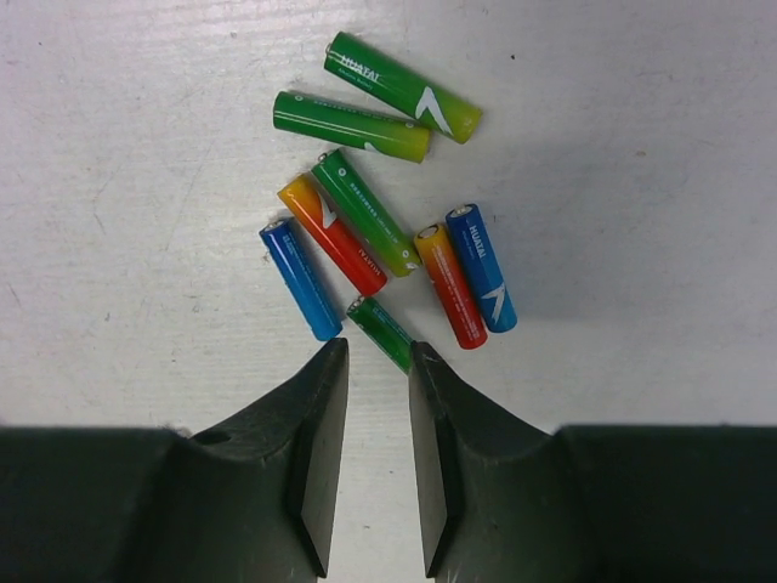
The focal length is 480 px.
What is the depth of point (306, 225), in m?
0.15
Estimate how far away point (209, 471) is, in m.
0.04
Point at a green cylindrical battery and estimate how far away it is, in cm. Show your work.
Location: (355, 61)
Opposite edges: (329, 47), (474, 129)
Size in pixels = √((474 - 329)² + (129 - 47)²) = 167 px
Real size ≈ 4.3 cm
Depth = focal length · real size / size in pixels = 480 · 4.3 / 167 = 12.4 cm
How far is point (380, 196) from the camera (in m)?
0.15
